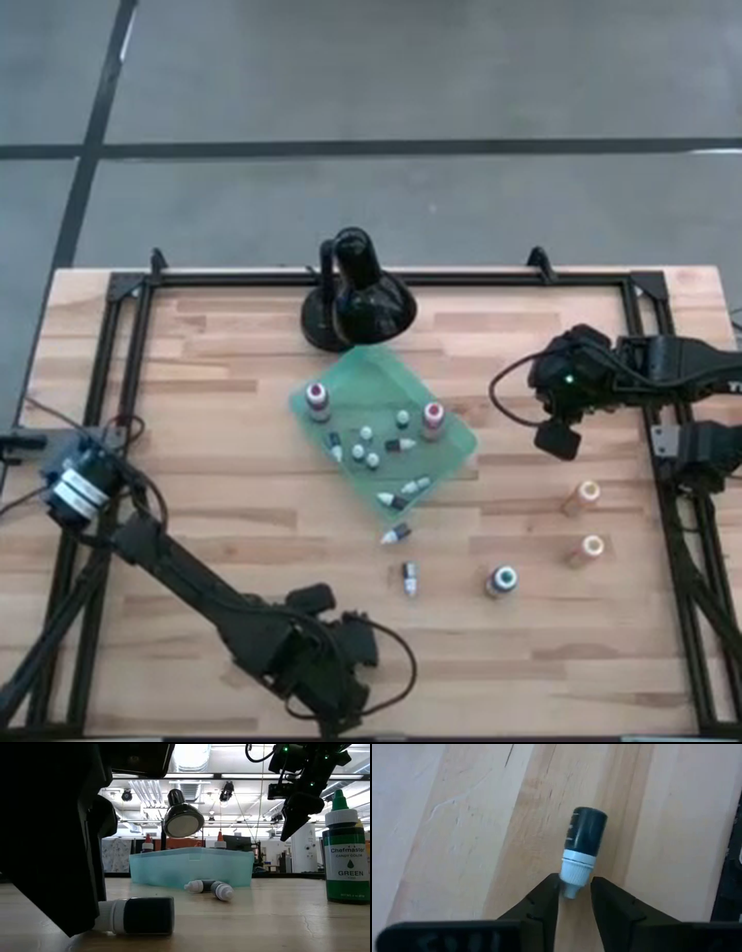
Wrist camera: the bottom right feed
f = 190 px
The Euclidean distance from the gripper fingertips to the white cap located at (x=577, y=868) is 0.9 inches.
